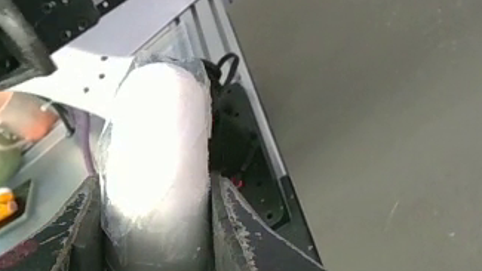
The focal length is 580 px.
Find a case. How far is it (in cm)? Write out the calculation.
Location: (154, 171)
Edges: (100, 185), (209, 185)
Apparent size = 209 - 100 = 109 px
True size: about 2.5 cm
Depth = focal length * true size / apparent size = 580 * 2.5 / 109 = 13.3 cm
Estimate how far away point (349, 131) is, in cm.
53.0
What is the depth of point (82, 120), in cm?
87.2
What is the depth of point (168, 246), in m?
0.12
